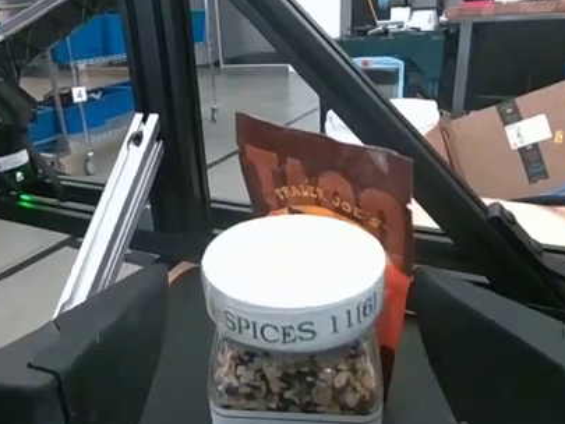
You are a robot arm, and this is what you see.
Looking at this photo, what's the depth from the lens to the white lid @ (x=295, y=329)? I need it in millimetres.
94 millimeters.
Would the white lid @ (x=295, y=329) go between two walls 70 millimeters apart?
Yes.
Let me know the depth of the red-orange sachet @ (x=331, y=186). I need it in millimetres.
156 millimeters.
